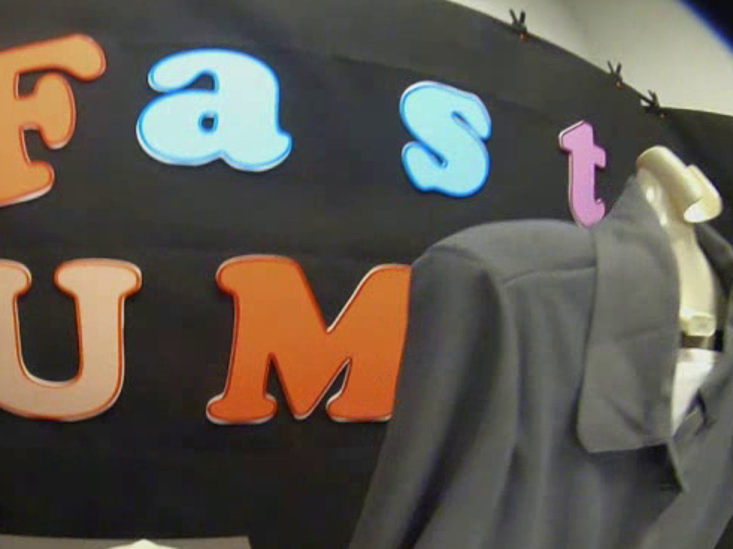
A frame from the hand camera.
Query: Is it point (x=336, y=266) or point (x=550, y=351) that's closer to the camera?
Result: Point (x=550, y=351) is closest.
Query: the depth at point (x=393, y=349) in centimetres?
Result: Point (x=393, y=349) sits about 88.6 centimeters away.
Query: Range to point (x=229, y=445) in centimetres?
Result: Approximately 78.8 centimeters.
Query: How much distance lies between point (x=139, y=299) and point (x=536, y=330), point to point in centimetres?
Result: Somewhere around 65.6 centimeters.
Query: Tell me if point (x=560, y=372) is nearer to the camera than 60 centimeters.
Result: yes
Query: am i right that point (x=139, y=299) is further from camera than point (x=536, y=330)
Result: yes
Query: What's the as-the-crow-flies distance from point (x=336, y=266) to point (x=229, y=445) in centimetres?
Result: It comes to 40.8 centimeters.
